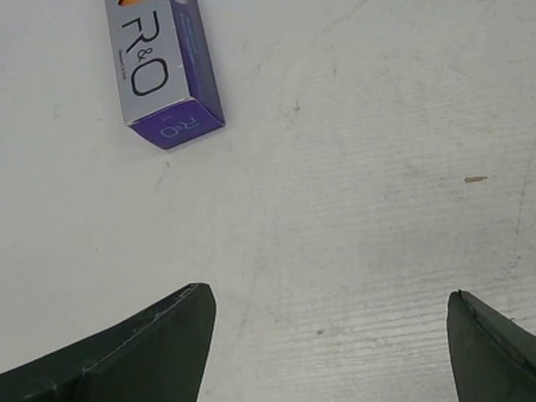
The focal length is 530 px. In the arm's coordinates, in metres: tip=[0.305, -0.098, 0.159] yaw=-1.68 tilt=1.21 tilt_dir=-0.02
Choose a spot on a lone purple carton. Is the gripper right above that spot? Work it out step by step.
Lone purple carton: at (155, 28)
Where the gripper would land: (401, 355)
Offset right in the image ≈ -0.148 m
Offset up in the image ≈ 0.201 m
Image right, in the arm's axes = (cos(yaw), sin(yaw)) = (cos(-1.68), sin(-1.68)) = (-0.109, -0.994)
Image up, in the arm's axes = (-sin(yaw), cos(yaw)) = (0.994, -0.109)
Move = offset right × image right + offset up × image up = -0.148 × (-0.109, -0.994) + 0.201 × (0.994, -0.109) = (0.216, 0.125) m
Goal = tip + move = (0.305, -0.098) + (0.216, 0.125) = (0.521, 0.027) m
Distance to move = √(0.216² + 0.125²) = 0.250 m
Lined up (within 0.02 m)? 0.250 ≥ 0.02, so no
